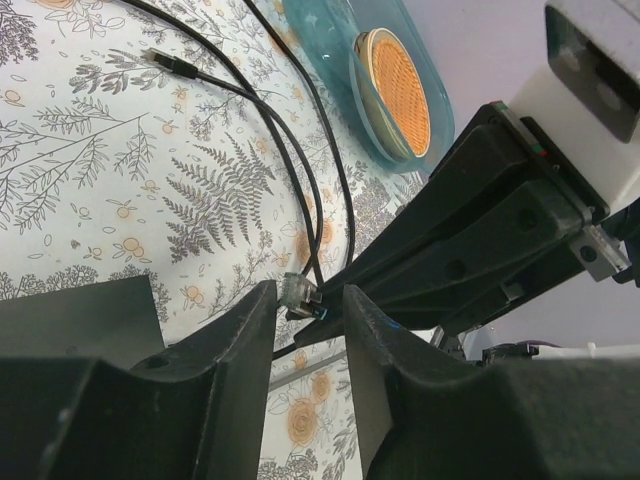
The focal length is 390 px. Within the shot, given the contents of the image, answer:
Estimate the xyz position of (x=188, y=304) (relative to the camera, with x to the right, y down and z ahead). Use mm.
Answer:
(-97, 48, 307)

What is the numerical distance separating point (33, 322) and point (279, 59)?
391mm

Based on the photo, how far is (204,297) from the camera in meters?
0.32

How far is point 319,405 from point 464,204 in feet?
0.98

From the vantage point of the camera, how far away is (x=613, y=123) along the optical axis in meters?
0.13

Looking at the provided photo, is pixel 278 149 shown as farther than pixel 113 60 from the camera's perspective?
Yes

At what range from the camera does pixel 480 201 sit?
0.507 ft

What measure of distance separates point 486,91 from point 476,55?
61 mm

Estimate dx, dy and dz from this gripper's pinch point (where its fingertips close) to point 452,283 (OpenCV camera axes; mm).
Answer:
(58, -2, 9)

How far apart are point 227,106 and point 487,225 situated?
0.31 m

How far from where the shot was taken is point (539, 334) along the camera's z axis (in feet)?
2.58

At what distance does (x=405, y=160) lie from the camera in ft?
1.89

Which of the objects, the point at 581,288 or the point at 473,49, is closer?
the point at 473,49

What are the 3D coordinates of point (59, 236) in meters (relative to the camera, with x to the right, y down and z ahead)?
(-0.162, -0.005, 0.249)

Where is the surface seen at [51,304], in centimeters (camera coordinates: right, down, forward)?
(-14.5, 3.4, 21.6)

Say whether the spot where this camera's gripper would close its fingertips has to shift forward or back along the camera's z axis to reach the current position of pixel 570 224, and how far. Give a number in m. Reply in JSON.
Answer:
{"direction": "back", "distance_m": 0.018}

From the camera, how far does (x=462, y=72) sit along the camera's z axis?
663mm

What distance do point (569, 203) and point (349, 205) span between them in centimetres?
37.6

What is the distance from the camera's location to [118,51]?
312 millimetres

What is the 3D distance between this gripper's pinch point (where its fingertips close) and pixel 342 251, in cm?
33.2

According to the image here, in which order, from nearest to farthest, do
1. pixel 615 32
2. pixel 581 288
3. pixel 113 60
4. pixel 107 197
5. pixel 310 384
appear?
pixel 615 32, pixel 107 197, pixel 113 60, pixel 310 384, pixel 581 288

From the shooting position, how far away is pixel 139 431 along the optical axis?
0.114 feet

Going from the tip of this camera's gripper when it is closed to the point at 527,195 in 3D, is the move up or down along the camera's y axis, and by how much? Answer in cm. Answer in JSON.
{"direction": "up", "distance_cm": 3.5}

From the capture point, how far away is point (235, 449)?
0.214ft

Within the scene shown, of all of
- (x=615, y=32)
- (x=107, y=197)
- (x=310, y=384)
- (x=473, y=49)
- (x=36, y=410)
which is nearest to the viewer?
(x=36, y=410)

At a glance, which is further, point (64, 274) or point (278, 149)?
point (278, 149)

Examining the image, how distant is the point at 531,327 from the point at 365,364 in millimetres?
851
